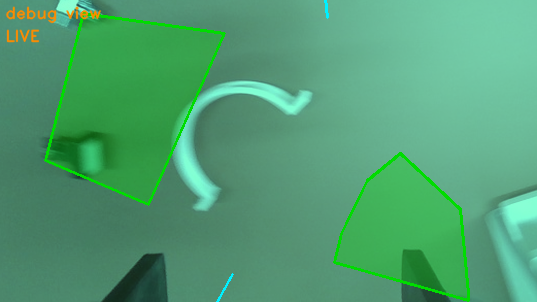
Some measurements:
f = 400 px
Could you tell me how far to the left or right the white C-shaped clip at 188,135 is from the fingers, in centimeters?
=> 14 cm left
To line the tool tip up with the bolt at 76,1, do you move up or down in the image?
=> up
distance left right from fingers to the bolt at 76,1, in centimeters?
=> 24 cm left
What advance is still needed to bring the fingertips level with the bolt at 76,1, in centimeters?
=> 27 cm
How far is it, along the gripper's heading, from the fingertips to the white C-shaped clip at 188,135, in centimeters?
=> 31 cm
